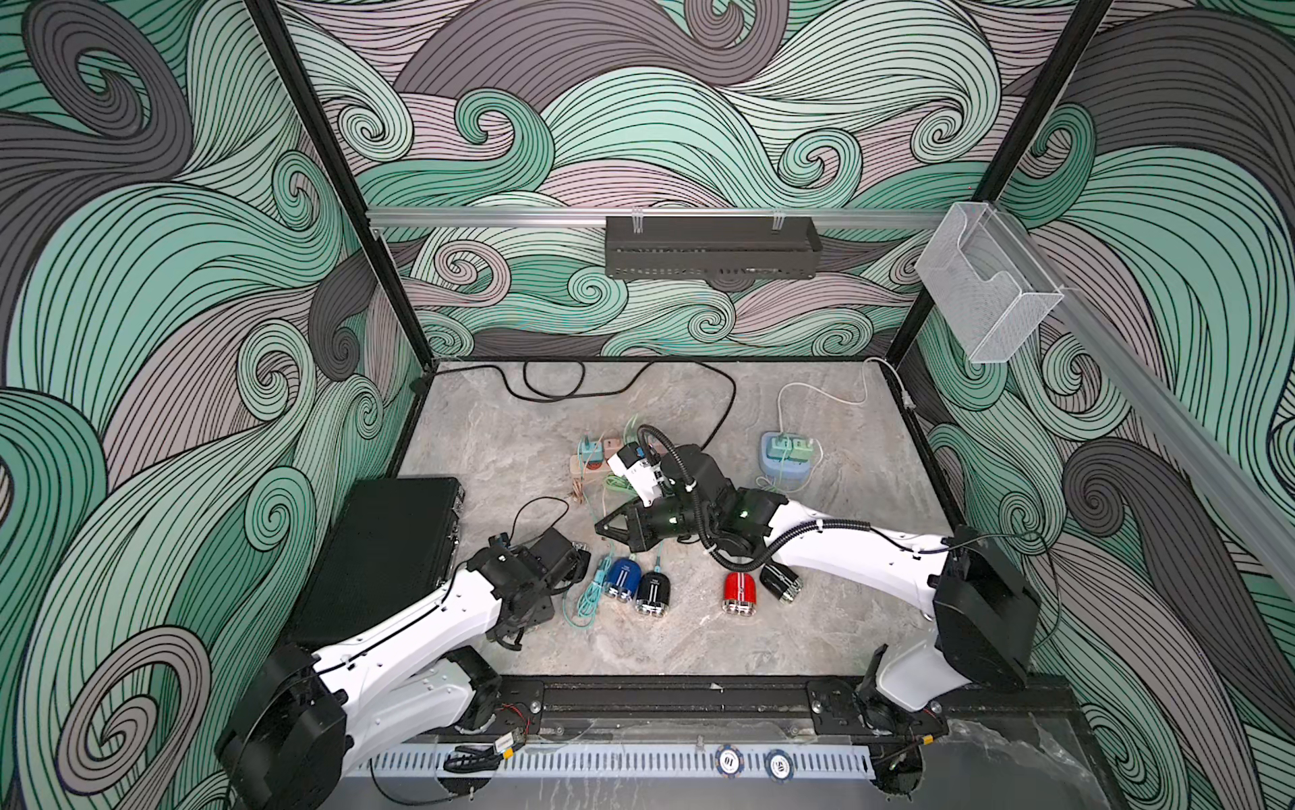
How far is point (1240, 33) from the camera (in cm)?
56.0
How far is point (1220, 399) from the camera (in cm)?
57.3
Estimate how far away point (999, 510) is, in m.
0.92
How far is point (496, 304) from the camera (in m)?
1.16
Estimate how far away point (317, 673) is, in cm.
42.9
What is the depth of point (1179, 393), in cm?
61.8
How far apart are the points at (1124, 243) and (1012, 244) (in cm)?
18.4
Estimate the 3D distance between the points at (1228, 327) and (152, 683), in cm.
131.1
